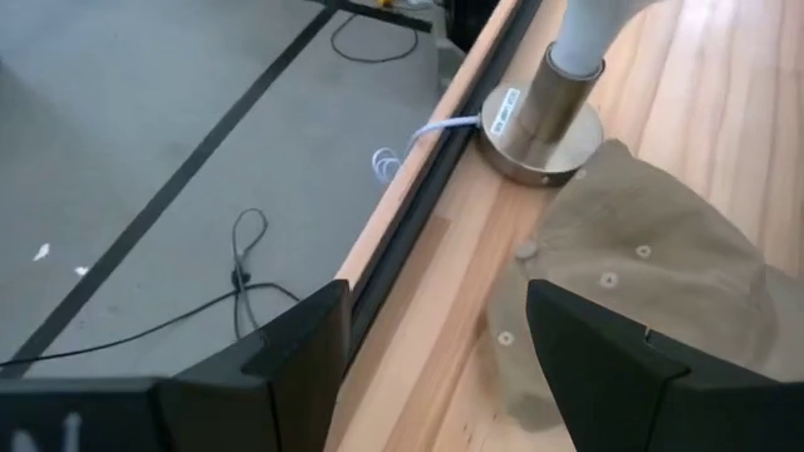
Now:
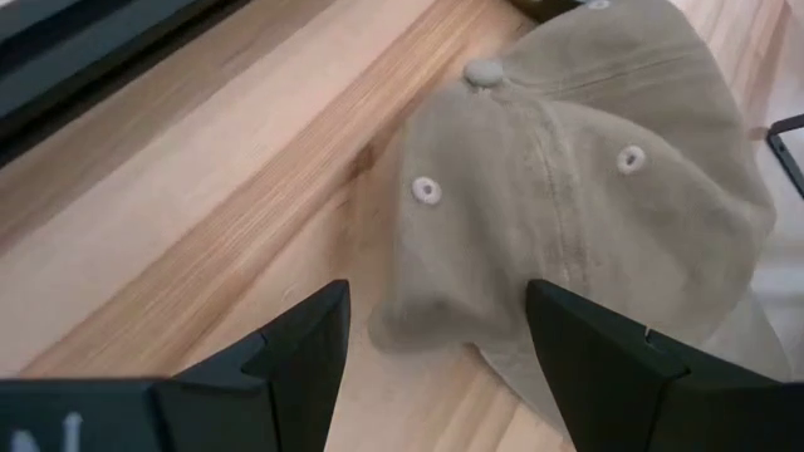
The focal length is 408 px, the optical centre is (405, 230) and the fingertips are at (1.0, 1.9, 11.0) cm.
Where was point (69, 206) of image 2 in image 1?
[365, 396]
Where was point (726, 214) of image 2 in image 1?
[691, 286]
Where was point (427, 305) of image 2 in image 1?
[520, 398]
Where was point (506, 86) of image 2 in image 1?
[543, 248]
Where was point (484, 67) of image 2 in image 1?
[526, 246]
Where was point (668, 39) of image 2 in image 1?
[623, 183]
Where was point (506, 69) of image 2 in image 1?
[541, 237]
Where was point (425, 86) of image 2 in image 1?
[496, 275]
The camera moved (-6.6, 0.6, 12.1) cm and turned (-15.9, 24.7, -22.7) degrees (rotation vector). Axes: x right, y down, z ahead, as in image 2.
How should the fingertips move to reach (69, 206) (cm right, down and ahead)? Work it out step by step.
Same point in image 1: (365, 396)
Lens distortion: small
Without the rotation = (365, 396) rotated by (15.9, -24.7, 22.7) degrees = (131, 225)
Disparity in x = 131 - 69 = 62 px
Pixels from centre = 131 - 405 = -274 px
Depth = (focal length * move right - pixels from centre * move ahead) / disparity = (408 * (-6.6) - (-274) * 12.1) / 62 = (-2692.8 - (-3315.4)) / 62 = 622.6 / 62 = 10.0 cm
Right of the camera = (x - centre x) * depth / focal length = (69 - 405) * 10.0 / 408 = -8.2 cm
Down from the camera = (y - centre y) * depth / focal length = (206 - 230) * 10.0 / 408 = -0.6 cm
From the fingertips = (right, down, depth) - fingertips = (-8.2, -0.6, 10.0) - (1.0, 1.9, 11.0) = (-9.2, -2.5, -1.0) cm
Is that point where the fingertips would close? no
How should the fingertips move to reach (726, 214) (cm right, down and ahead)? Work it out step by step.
Same point in image 1: (691, 286)
Lens distortion: small
Without the rotation = (691, 286) rotated by (15.9, -24.7, 22.7) degrees = (465, 230)
Disparity in x = 465 - 726 = -261 px
Pixels from centre = 465 - 405 = 60 px
Depth = (focal length * move right - pixels from centre * move ahead) / disparity = (408 * (-6.6) - 60 * 12.1) / (-261) = (-2692.8 - 726) / (-261) = -3418.8 / (-261) = 13.1 cm
Right of the camera: about 10.5 cm
Down from the camera: about -0.5 cm
From the fingertips = (right, down, depth) - fingertips = (10.5, -0.5, 13.1) - (1.0, 1.9, 11.0) = (9.5, -2.4, 2.1) cm
Is that point where the fingertips would close? no
